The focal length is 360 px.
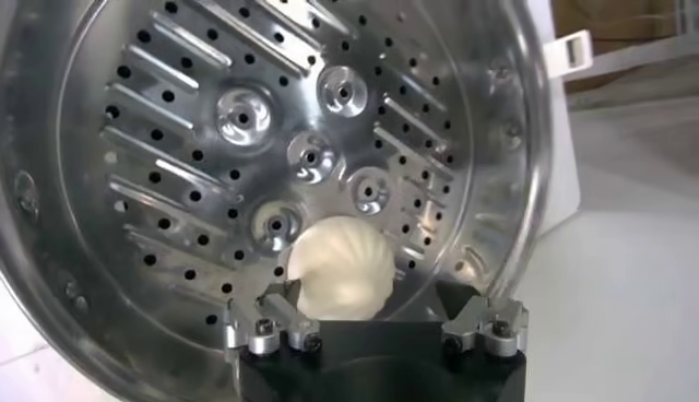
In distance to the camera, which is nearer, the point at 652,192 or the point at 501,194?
the point at 501,194

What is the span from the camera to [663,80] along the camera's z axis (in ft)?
3.77

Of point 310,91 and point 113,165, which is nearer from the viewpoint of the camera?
point 113,165

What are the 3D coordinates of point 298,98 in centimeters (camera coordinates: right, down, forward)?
(-3.7, -7.5, 24.7)

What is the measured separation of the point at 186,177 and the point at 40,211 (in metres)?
0.07

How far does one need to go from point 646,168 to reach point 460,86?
606mm

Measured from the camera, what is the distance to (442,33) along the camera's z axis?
0.27 metres

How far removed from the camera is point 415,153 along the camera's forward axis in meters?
0.29

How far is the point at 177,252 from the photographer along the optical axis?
0.23m

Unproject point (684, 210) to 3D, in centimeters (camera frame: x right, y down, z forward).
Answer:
(49.2, 0.4, 52.8)

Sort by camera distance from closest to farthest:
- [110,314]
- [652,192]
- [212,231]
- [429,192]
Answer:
[110,314]
[212,231]
[429,192]
[652,192]

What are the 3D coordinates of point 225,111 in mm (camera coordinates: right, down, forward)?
(-81, -61, 229)

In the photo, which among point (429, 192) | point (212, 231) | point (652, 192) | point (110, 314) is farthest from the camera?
point (652, 192)

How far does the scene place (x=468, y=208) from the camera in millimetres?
300

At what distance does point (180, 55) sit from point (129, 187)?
8.5cm

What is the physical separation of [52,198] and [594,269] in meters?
0.56

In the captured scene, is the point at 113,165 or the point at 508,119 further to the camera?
the point at 508,119

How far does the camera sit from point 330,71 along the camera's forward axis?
25.1 centimetres

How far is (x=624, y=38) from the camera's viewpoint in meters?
1.85

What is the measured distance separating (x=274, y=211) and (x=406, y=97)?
13.4cm

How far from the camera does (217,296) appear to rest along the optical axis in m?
0.24

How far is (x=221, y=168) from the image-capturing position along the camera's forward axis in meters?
0.23

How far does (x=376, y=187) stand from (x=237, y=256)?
0.11 meters
